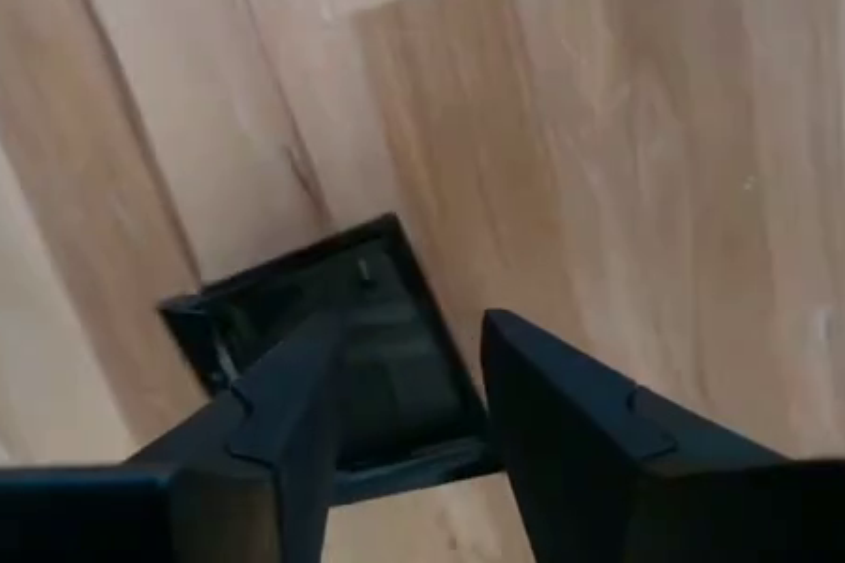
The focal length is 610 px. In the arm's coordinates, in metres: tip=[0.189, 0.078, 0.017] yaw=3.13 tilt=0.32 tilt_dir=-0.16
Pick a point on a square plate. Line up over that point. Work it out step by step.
Square plate: pixel (399, 340)
Spot straight below the gripper: (451, 268)
Gap right in the picture ≈ -0.010 m
Gap up in the picture ≈ -0.015 m
Picture right, in the arm's axes = (cos(yaw), sin(yaw)) = (cos(3.13), sin(3.13)) = (-1.000, 0.012)
Picture up, in the arm's axes = (-sin(yaw), cos(yaw)) = (-0.012, -1.000)
Move = gap right × picture right + gap up × picture up = -0.010 × (-1.000, 0.012) + (-0.015) × (-0.012, -1.000) = (0.010, 0.015) m
New position = tip + move = (0.189, 0.078) + (0.010, 0.015) = (0.199, 0.093) m
Distance to move = √(0.010² + 0.015²) = 0.018 m
Lined up to begin with (within 0.02 m)? 0.018 < 0.02, so yes
